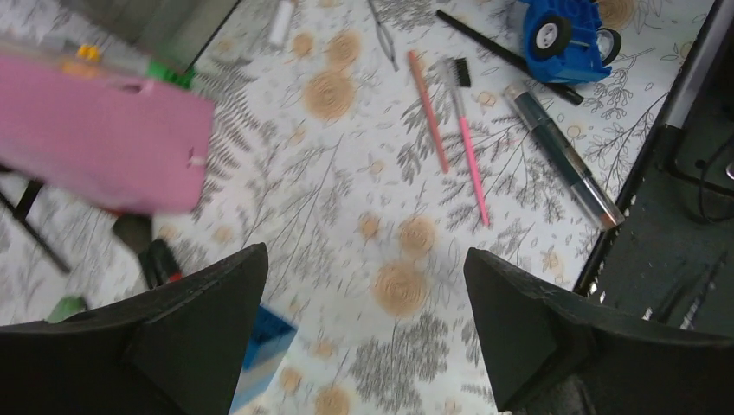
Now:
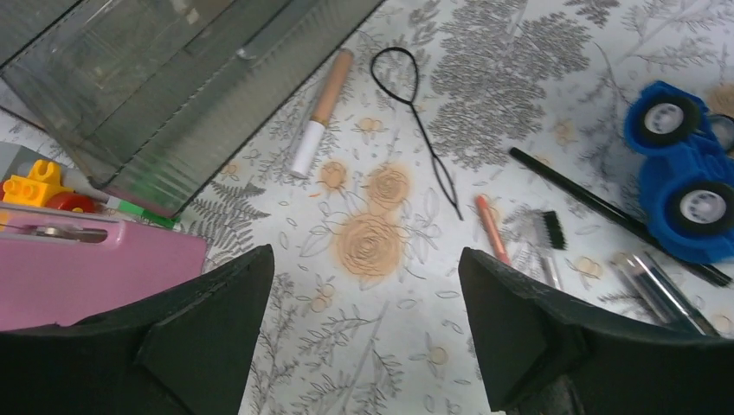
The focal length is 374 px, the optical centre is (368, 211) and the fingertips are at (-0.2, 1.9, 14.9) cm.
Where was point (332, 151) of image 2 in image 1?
[300, 25]
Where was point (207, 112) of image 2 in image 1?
out of view
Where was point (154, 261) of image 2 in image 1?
[176, 113]
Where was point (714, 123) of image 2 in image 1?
out of view
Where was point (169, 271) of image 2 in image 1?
[186, 125]
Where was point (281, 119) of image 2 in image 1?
[259, 2]
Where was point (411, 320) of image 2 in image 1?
[359, 144]
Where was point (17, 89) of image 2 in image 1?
out of view
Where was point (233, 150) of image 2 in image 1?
[220, 21]
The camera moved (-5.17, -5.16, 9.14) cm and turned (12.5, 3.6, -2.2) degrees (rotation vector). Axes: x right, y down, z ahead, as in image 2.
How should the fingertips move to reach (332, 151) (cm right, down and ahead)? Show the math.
Match in image 1: (300, 25)
Lens distortion: small
Without the rotation = (300, 25) rotated by (-12.5, -3.6, 2.2) degrees = (287, 114)
Disparity in x = 287 - 332 = -45 px
Pixels from centre = 287 - 368 = -81 px
Depth = (focal length * move right - pixels from centre * move ahead) / disparity = (374 * (-5.17) - (-81) * 9.14) / (-45) = (-1933.58 - (-740.34)) / (-45) = -1193.24 / (-45) = 26.5 cm
Right of the camera = (x - centre x) * depth / focal length = (332 - 368) * 26.5 / 374 = -2.6 cm
Down from the camera = (y - centre y) * depth / focal length = (151 - 211) * 26.5 / 374 = -4.3 cm
From the fingertips = (right, down, depth) - fingertips = (-2.6, -4.3, 26.5) - (-0.2, 1.9, 14.9) = (-2.4, -6.2, 11.6) cm
Between the fingers? no
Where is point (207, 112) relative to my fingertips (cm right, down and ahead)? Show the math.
Match in image 1: out of view, so can't triangulate
Depth by eye: about 17.7 cm
Right of the camera = (x - centre x) * depth / focal length = (207 - 368) * 17.7 / 374 = -7.6 cm
Down from the camera = (y - centre y) * depth / focal length = (112 - 211) * 17.7 / 374 = -4.7 cm
From the fingertips = (right, down, depth) - fingertips = (-7.6, -4.7, 17.7) - (-0.2, 1.9, 14.9) = (-7.4, -6.6, 2.8) cm
Between the fingers? no
